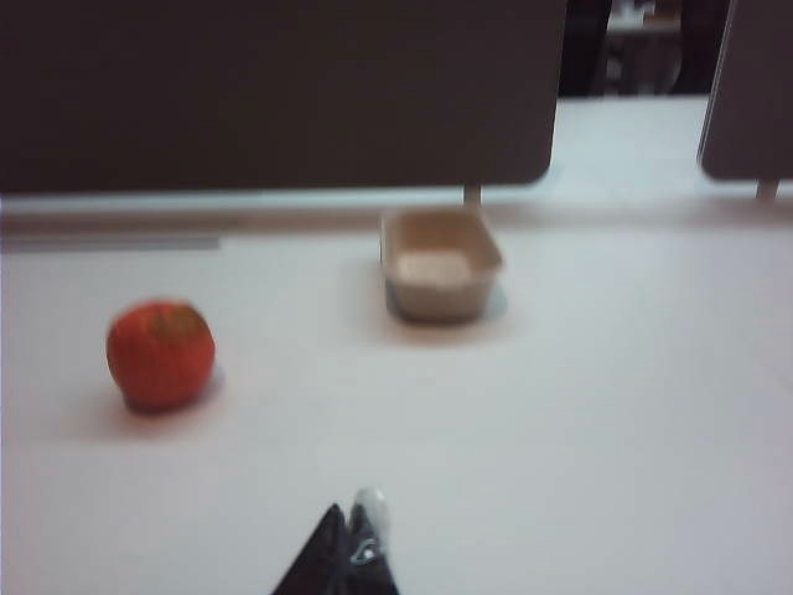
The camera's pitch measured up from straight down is 61 degrees.
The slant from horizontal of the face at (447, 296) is 75 degrees.
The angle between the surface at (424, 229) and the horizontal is 72 degrees.
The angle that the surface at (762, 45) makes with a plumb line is 4 degrees.
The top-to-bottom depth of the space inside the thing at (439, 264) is 0.047 m.
